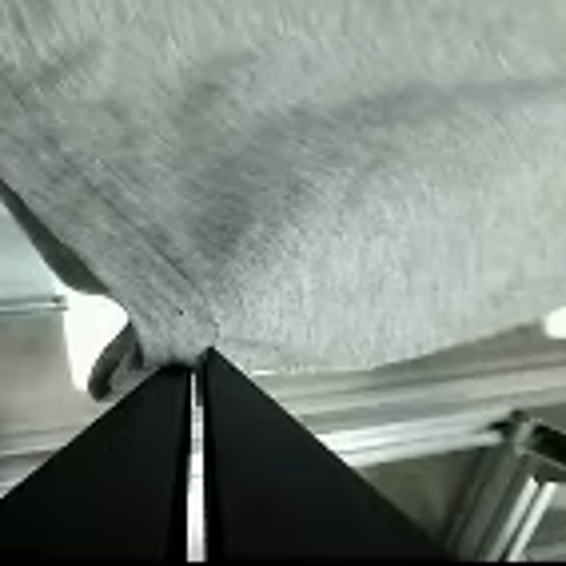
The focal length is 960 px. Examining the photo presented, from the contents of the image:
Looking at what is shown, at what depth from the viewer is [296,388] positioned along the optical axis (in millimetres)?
357

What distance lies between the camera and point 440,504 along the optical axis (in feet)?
1.39

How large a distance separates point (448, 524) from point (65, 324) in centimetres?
22.1

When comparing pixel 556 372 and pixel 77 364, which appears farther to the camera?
pixel 556 372

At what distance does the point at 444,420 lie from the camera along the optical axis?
15.21 inches

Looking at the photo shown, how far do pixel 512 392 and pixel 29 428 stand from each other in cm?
19.6

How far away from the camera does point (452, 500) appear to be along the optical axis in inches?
16.72

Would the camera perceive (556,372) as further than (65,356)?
Yes

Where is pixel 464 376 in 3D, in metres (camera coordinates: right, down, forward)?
(0.072, 0.037, 0.394)

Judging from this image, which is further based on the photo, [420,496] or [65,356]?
[420,496]

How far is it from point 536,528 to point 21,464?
0.24 meters

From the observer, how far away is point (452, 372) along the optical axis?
39.3 centimetres

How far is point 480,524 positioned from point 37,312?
240 mm

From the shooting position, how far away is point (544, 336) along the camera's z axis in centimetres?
40.2

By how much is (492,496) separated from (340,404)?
0.326 ft

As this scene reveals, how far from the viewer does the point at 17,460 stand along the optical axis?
0.31 metres

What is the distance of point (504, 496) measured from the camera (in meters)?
0.42

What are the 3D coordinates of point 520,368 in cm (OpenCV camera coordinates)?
(9.7, 3.5, 40.8)

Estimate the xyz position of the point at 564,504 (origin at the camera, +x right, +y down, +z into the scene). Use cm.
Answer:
(12.3, 9.7, 44.0)

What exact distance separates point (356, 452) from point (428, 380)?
0.04 meters

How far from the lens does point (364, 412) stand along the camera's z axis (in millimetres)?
373
